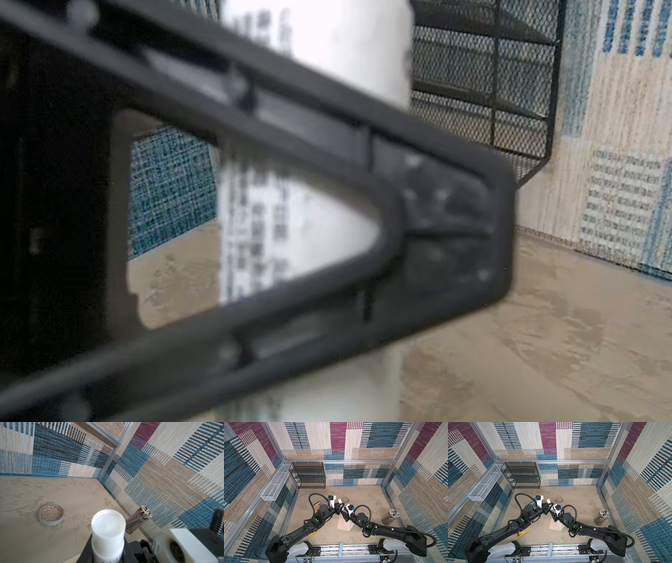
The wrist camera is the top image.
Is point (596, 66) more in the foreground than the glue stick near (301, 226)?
No.
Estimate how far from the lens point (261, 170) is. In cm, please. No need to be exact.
6 cm.
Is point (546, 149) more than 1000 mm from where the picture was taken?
No.
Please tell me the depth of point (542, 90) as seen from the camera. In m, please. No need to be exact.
0.56 m.
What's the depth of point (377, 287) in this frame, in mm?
60 mm.
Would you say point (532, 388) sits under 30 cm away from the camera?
No.
